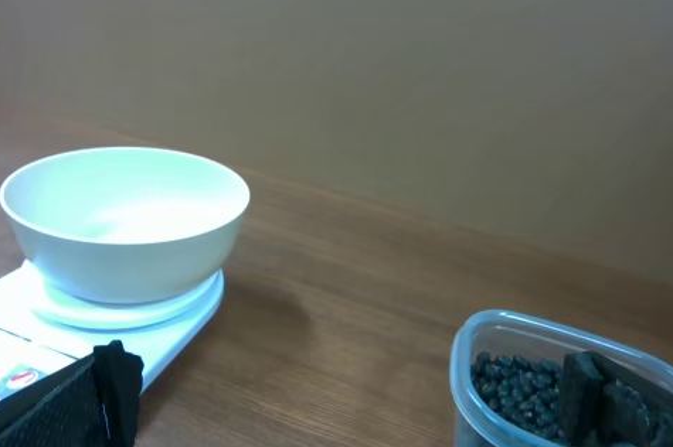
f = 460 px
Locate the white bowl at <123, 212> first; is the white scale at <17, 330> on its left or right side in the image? left
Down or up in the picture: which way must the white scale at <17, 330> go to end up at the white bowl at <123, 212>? up
